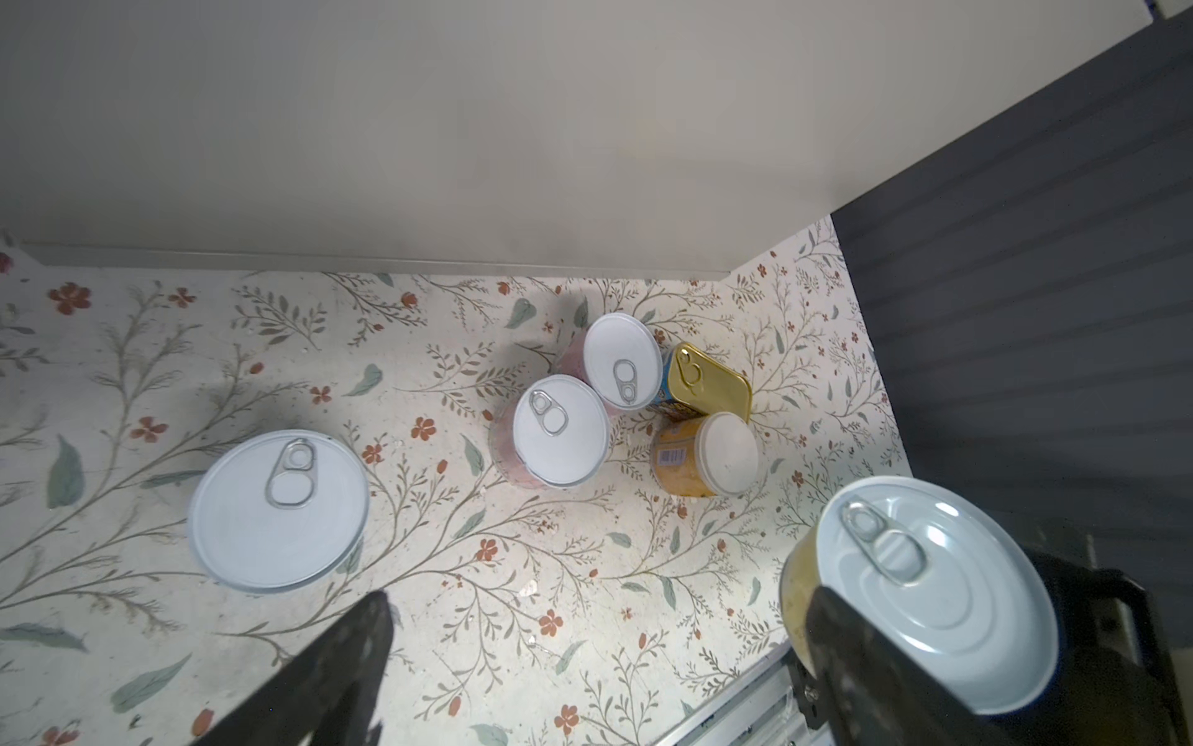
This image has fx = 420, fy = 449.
How long is it, the yellow can at pixel [706, 452]? (Unit: cm) Roughly is fine.
9 cm

The white lid at pixel [971, 617] and the yellow can at pixel [706, 452]: which is further from the camera?
The yellow can

